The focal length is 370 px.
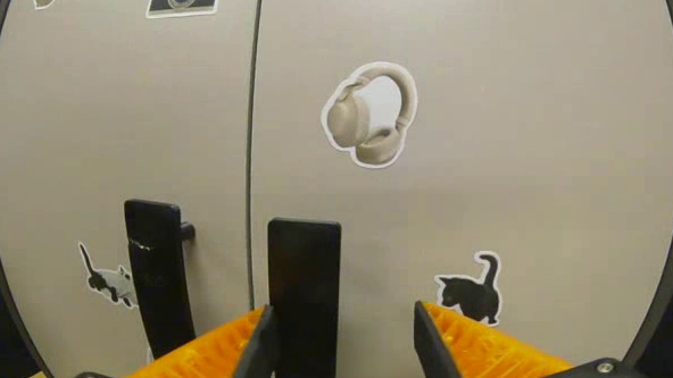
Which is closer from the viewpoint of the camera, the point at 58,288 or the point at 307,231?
the point at 307,231

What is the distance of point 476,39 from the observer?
0.157 m

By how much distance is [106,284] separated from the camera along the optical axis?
200mm

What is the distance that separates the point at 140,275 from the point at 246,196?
2.76 inches

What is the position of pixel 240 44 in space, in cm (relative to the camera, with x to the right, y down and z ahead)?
(-5.1, -8.4, 16.9)

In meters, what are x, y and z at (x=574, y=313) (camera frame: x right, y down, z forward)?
(0.140, 0.091, 0.172)

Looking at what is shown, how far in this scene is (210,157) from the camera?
0.588 feet

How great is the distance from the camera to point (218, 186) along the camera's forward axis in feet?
0.594

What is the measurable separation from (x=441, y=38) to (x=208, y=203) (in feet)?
0.507

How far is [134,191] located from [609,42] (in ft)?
0.965

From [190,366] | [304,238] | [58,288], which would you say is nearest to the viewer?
[190,366]

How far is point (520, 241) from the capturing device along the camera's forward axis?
16.9 centimetres

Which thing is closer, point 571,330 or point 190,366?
point 190,366

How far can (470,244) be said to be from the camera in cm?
17.2

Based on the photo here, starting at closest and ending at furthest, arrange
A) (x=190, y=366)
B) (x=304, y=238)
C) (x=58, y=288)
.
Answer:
1. (x=190, y=366)
2. (x=304, y=238)
3. (x=58, y=288)

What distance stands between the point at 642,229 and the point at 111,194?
12.75 inches

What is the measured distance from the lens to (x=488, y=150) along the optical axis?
0.541 feet

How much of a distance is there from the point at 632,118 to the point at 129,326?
349 millimetres

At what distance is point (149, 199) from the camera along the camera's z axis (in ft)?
0.614

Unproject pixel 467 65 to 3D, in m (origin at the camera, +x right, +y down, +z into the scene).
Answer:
(0.065, -0.068, 0.160)

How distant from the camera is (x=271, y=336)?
5.72 inches

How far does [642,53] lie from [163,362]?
0.968 feet

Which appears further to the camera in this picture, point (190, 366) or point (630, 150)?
point (630, 150)
